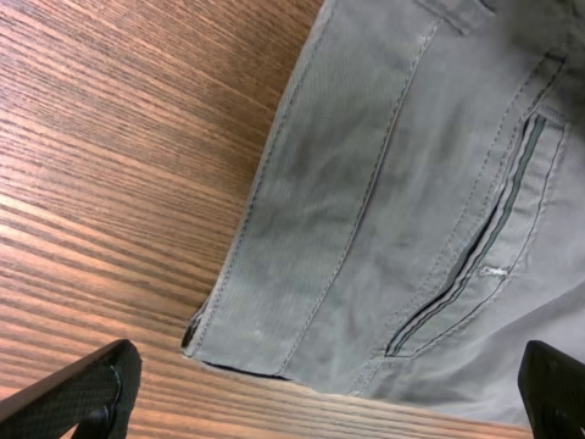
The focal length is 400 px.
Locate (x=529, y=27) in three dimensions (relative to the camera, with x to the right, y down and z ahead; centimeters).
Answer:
(9.2, -7.5, 14.5)

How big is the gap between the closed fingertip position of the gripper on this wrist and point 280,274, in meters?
0.08

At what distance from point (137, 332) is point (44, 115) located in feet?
0.30

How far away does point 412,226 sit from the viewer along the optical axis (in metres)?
0.17

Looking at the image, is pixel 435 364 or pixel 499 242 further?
pixel 435 364

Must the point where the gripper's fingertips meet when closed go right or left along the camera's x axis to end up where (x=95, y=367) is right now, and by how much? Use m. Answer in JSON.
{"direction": "left", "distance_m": 0.048}

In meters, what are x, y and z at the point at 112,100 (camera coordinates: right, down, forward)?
(-0.054, -0.036, 0.126)

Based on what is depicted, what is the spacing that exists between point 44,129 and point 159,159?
3.3cm

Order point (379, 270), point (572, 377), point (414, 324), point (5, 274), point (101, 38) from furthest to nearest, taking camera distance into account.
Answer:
point (414, 324) > point (379, 270) > point (5, 274) > point (101, 38) > point (572, 377)

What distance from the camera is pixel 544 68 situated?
0.15 metres

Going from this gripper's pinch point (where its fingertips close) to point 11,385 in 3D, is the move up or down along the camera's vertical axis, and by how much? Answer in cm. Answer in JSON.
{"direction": "down", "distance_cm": 3.3}

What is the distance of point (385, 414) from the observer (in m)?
0.26

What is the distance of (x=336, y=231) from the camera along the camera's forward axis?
0.17 m

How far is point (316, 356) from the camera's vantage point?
19.9 centimetres

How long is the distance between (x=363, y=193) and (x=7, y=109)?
0.12 meters

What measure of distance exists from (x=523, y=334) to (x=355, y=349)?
112 millimetres

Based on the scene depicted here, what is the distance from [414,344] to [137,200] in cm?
15.5

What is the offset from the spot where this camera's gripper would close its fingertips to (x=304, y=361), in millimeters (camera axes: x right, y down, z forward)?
(-2, 37, 105)

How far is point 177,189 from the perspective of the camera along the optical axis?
145 millimetres

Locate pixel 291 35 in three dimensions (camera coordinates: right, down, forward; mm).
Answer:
(0, -59, 129)

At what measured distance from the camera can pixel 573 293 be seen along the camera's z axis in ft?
0.73

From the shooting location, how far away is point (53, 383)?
75mm

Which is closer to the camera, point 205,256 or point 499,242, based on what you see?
point 205,256

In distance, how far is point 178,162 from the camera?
14.0cm

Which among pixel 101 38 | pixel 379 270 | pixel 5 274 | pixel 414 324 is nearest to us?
pixel 101 38

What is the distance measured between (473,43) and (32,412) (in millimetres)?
166

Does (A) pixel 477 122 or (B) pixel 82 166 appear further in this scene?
(A) pixel 477 122
